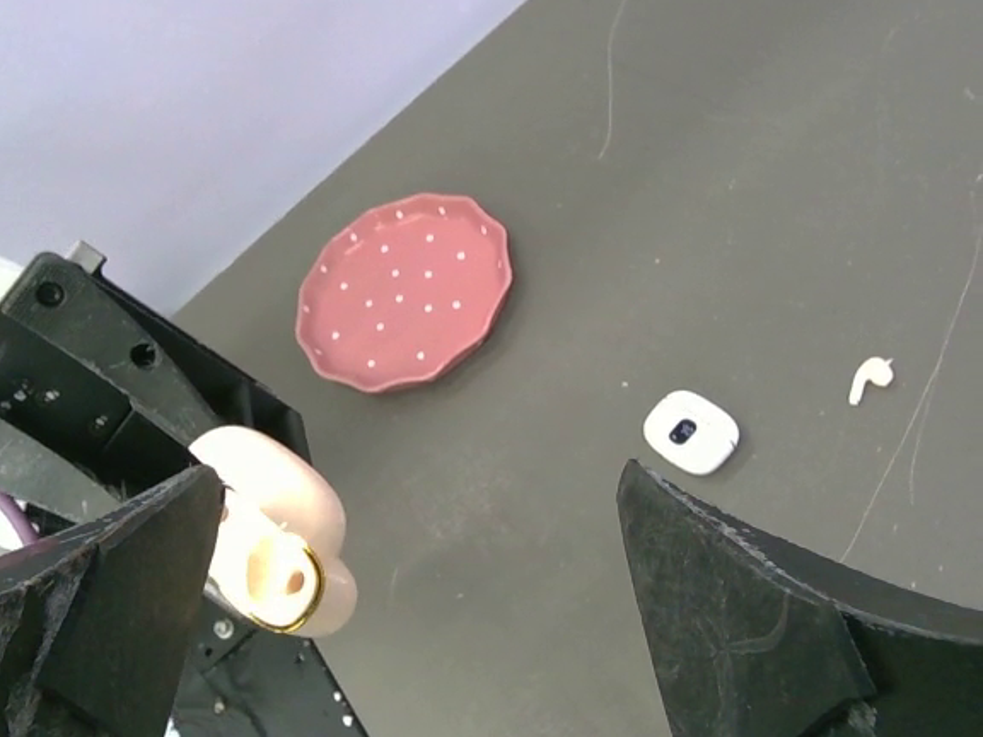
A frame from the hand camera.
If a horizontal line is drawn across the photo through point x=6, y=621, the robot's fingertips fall above it.
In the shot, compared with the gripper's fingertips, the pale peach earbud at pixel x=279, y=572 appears lower.
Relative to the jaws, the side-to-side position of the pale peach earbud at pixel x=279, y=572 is 4 centimetres to the left.
